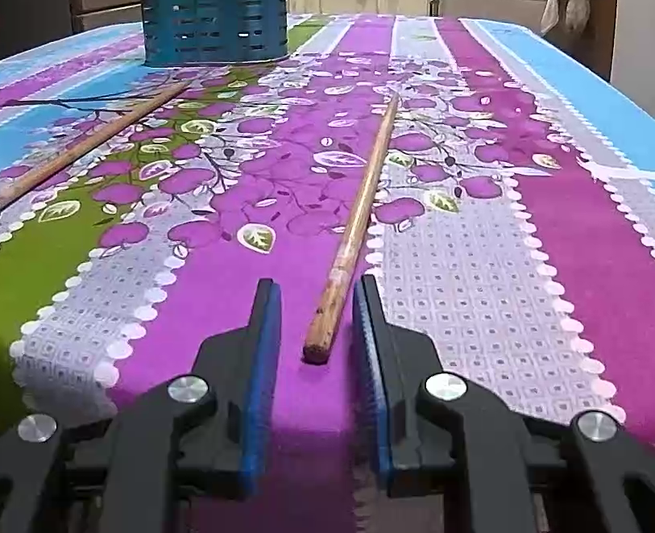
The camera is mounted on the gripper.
Seen from the camera, the spot at (155, 80) lies at a depth of 14.8 inches.
The distance between the lens and the spot at (399, 321) is 5.3 inches.
Of the spot at (352, 190) and the spot at (260, 24), the camera is closer to the spot at (352, 190).
Measured in 3D, the distance from the spot at (63, 409) to the spot at (150, 27) is 15.7 inches.
Of the two, the spot at (588, 110) and the spot at (63, 409), the one nearest the camera is the spot at (63, 409).
The spot at (150, 27) lies at roughly 15.9 inches from the camera.
Measured point to point, the spot at (588, 110) and the spot at (352, 190) are 8.1 inches apart.
